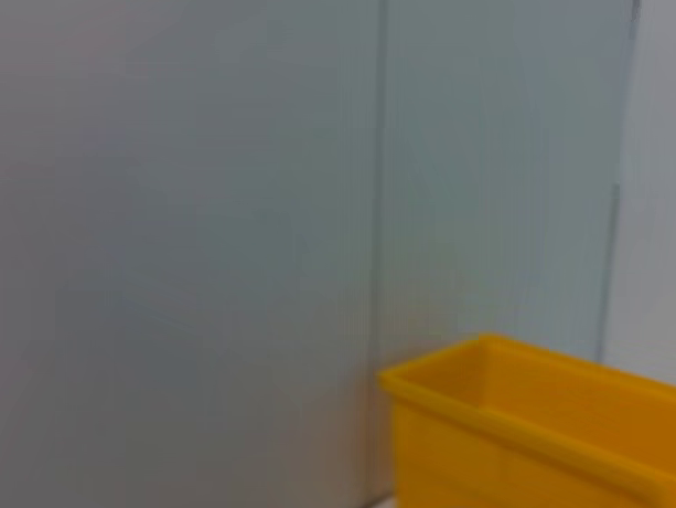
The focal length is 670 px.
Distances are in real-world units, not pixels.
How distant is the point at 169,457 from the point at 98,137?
180 millimetres

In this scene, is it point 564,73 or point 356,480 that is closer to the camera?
point 356,480

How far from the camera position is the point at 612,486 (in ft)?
1.177

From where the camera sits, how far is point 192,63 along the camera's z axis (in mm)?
352

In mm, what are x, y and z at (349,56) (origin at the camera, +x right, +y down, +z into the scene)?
(7, -127, 433)

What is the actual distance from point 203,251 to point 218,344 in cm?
5.7

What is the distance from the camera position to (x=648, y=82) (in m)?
0.726

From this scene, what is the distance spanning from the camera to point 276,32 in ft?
1.274

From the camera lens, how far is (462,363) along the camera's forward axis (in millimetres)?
525

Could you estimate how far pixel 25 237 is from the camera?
304 mm

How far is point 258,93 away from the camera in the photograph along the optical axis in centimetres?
38.5

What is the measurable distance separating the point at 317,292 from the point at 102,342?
0.150m

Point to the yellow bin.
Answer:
(536, 430)

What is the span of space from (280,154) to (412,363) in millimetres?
183

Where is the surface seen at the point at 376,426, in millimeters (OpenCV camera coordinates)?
(29, 132, 514)

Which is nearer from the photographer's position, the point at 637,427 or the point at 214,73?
the point at 214,73

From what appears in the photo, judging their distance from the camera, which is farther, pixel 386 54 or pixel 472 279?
pixel 472 279

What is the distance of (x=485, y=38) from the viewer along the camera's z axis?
1.767 ft
